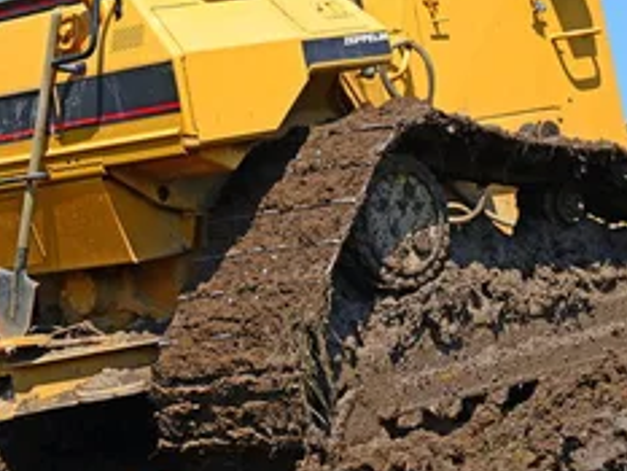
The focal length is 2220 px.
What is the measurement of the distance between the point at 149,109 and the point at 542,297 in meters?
2.24

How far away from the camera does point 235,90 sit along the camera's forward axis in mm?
8503

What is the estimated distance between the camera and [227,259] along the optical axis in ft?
27.9

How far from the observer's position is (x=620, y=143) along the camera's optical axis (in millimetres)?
10837

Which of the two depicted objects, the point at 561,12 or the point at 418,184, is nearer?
the point at 418,184

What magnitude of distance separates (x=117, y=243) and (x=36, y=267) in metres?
0.45

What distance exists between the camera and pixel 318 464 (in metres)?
8.22

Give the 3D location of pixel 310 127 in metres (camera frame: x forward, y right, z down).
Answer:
(8.92, -0.01, -0.43)

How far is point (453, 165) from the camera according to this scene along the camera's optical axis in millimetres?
9327

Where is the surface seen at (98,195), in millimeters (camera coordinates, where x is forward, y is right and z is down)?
(8738, -843, -159)

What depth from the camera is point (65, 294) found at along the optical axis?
30.3ft

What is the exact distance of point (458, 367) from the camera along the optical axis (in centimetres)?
921

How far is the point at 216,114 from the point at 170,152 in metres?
0.22

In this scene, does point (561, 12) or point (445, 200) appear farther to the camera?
point (561, 12)

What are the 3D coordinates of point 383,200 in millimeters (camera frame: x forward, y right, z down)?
(8787, 277, -138)

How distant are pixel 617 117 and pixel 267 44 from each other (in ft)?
10.7

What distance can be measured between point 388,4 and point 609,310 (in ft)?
5.74

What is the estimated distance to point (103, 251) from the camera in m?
8.84

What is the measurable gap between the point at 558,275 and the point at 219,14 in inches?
85.6

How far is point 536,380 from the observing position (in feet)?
31.6

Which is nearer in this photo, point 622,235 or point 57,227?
point 57,227
